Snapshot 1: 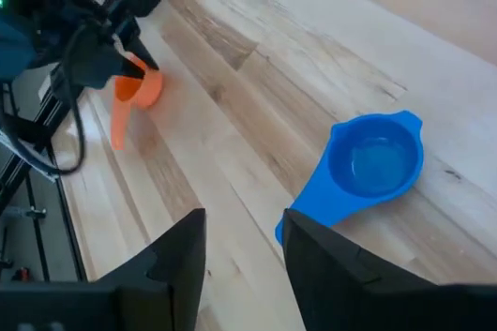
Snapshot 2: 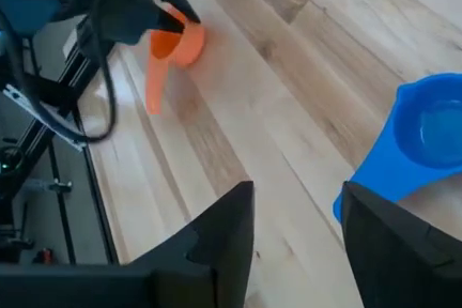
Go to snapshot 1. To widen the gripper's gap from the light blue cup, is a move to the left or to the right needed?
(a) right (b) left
(b) left
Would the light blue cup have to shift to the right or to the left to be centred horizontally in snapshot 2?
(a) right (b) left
(b) left
